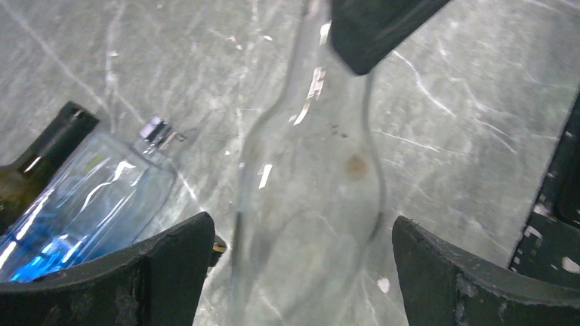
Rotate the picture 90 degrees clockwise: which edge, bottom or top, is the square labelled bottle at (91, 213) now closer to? Top.
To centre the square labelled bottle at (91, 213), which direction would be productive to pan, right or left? Left.
